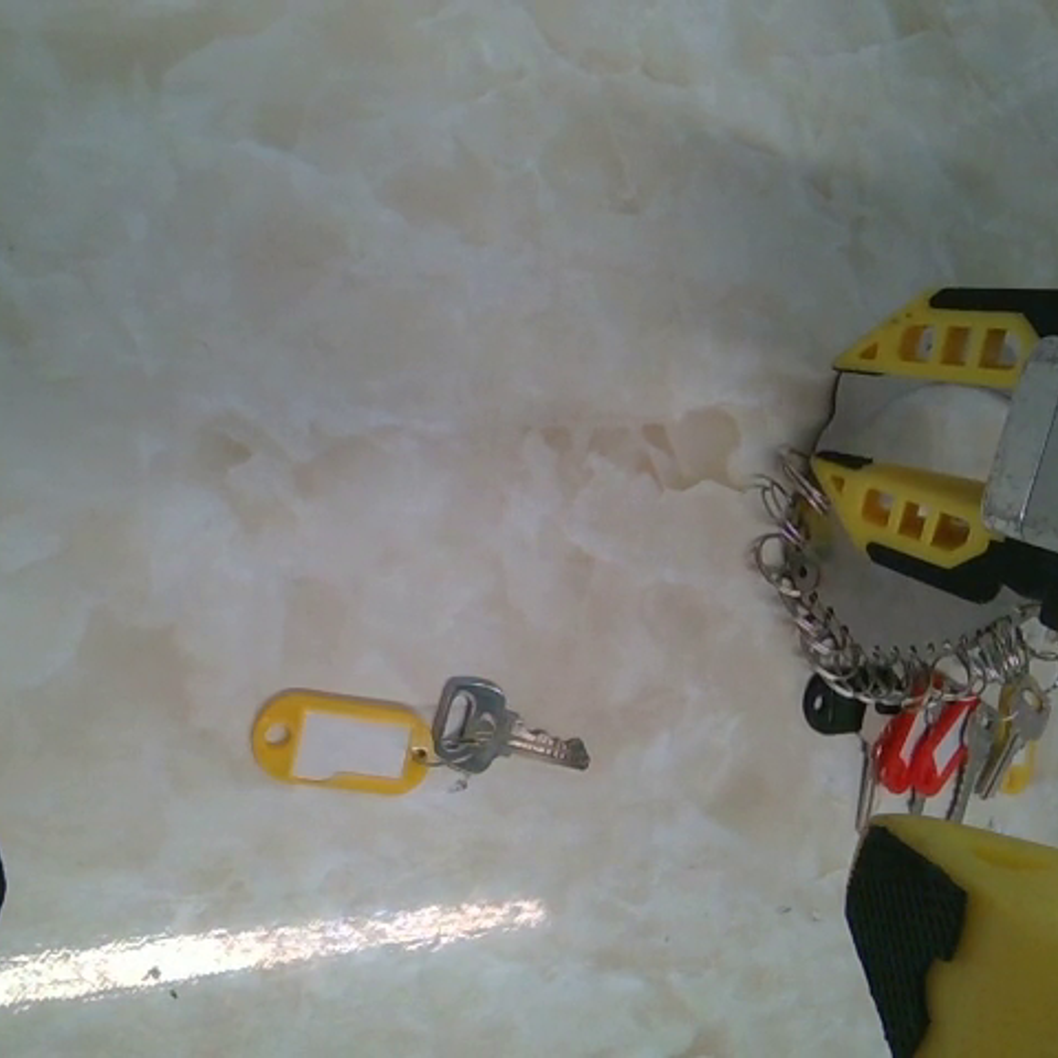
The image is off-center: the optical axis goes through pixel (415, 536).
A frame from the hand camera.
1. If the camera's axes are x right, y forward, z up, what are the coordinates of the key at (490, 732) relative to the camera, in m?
(0.021, 0.242, -0.055)
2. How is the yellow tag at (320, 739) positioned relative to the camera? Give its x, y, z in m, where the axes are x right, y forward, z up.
(-0.024, 0.220, -0.051)
